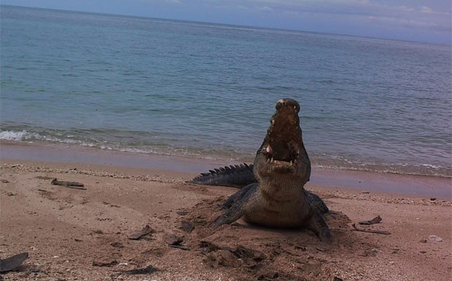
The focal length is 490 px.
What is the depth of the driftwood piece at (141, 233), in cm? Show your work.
Edges: (128, 239), (151, 227)
Actual size ~ 27.6 cm
Apparent size = sqrt((151 - 128)**2 + (239 - 227)**2) = 26 px
Distance = focal length * actual size / apparent size = 490 * 27.6 / 26 = 520.2 cm
